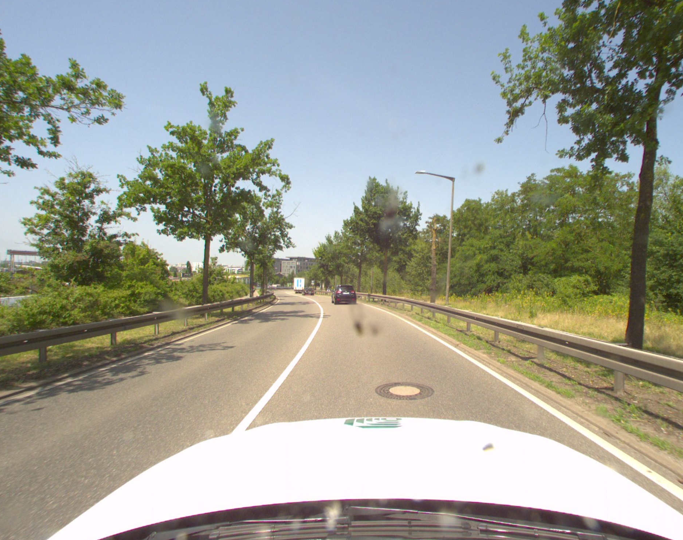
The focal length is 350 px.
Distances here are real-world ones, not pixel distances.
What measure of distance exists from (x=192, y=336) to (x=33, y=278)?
882cm

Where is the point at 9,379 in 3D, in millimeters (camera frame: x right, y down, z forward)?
(-5164, 1705, 5924)

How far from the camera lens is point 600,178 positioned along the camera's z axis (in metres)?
5.45

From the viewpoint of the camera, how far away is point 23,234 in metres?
16.5

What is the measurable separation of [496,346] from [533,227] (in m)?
26.4

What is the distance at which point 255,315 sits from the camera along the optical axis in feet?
62.4

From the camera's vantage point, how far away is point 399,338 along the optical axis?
9993 mm

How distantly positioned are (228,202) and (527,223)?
93.0 ft

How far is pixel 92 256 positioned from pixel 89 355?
12.2 metres

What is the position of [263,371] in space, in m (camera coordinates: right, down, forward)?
(-1.38, 1.82, 6.49)

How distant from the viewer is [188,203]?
54.8 feet

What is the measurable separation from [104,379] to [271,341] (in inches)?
168

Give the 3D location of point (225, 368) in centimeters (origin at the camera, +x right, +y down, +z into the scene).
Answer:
(-218, 187, 694)

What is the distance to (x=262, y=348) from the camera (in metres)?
8.96

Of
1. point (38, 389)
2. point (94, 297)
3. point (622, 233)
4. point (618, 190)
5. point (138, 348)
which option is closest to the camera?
point (38, 389)

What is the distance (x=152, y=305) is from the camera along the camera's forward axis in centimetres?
1852

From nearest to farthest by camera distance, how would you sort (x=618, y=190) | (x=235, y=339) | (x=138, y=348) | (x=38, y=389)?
(x=38, y=389), (x=138, y=348), (x=235, y=339), (x=618, y=190)

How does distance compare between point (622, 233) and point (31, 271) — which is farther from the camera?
point (622, 233)

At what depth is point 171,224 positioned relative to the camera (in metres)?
15.2

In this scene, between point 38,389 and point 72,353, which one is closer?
point 38,389

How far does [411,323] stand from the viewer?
44.5 ft

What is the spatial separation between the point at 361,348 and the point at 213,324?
24.6 feet
